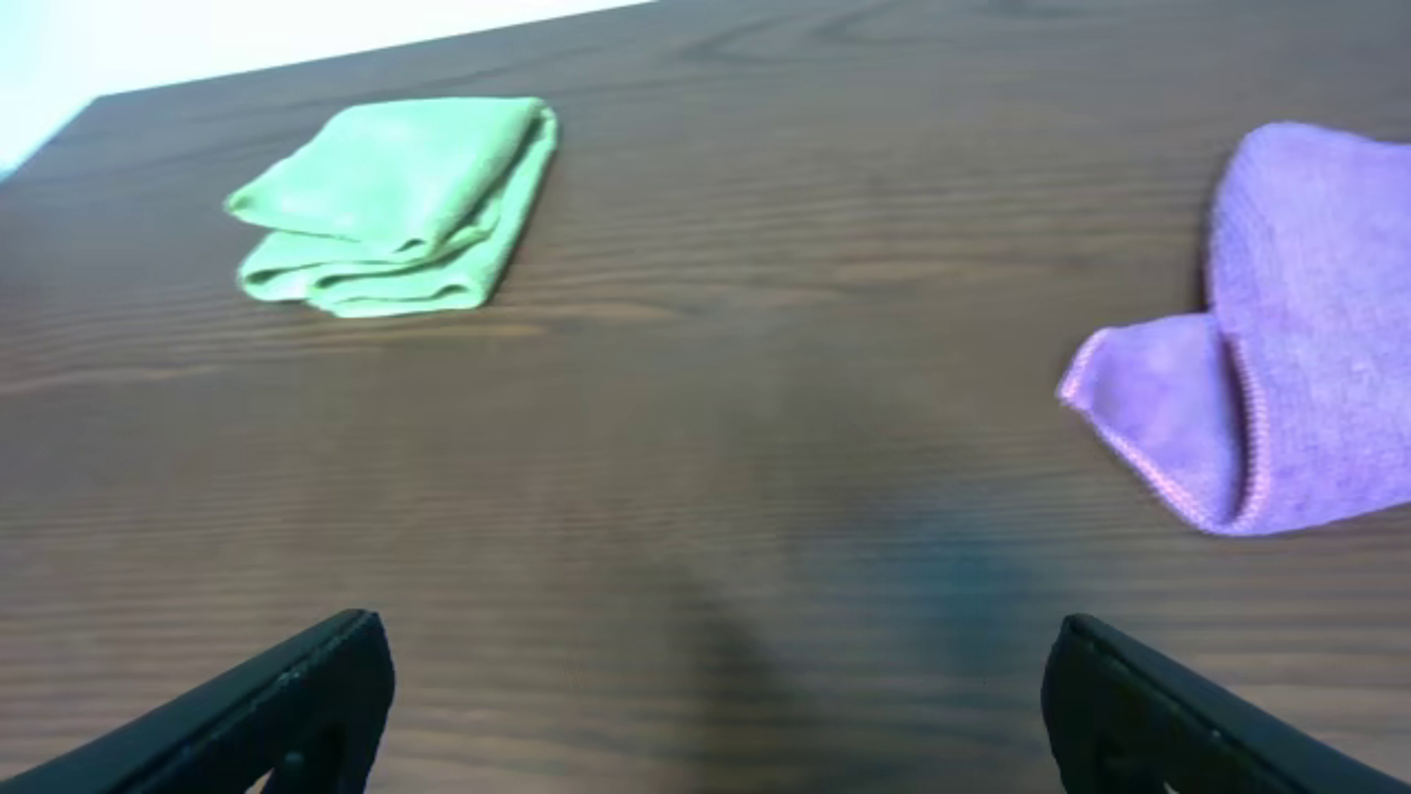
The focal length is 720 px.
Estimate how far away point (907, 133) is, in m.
0.372
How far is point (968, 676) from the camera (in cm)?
20.0
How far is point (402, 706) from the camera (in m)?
0.221
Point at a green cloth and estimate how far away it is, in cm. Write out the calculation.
Pixel: (393, 206)
Edge pixels: (245, 222), (534, 195)
Span in pixels = sqrt((534 - 245)^2 + (222 - 195)^2) = 290 px
Actual span: about 14.7 cm
Depth = focal length * actual span / span in pixels = 720 * 14.7 / 290 = 36.5 cm
